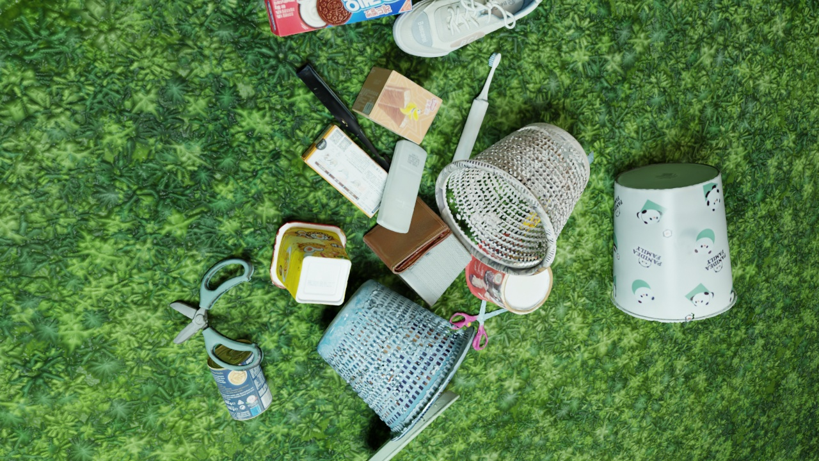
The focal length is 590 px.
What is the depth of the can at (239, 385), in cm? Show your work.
Opposite edges: (218, 344), (251, 418)
Real size across the line of sight ≈ 13.4 cm
Size in the image = sqrt((251 - 218)^2 + (418 - 344)^2) = 81 px
Distance = focal length * real size / size in the image = 590 * 13.4 / 81 = 97.6 cm
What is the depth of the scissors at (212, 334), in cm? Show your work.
Opposite edges: (228, 258), (228, 369)
Real size across the line of sight ≈ 17.3 cm
Size in the image = 369 - 258 = 111 px
Distance = focal length * real size / size in the image = 590 * 17.3 / 111 = 92.0 cm
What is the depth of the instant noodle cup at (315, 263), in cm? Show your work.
Opposite edges: (309, 222), (309, 303)
Real size across the line of sight ≈ 12.7 cm
Size in the image = 303 - 222 = 81 px
Distance = focal length * real size / size in the image = 590 * 12.7 / 81 = 92.5 cm
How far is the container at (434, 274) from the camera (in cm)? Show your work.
Opposite edges: (414, 291), (465, 248)
Real size across the line of sight ≈ 11.6 cm
Size in the image = sqrt((465 - 414)^2 + (291 - 248)^2) = 67 px
Distance = focal length * real size / size in the image = 590 * 11.6 / 67 = 102.1 cm
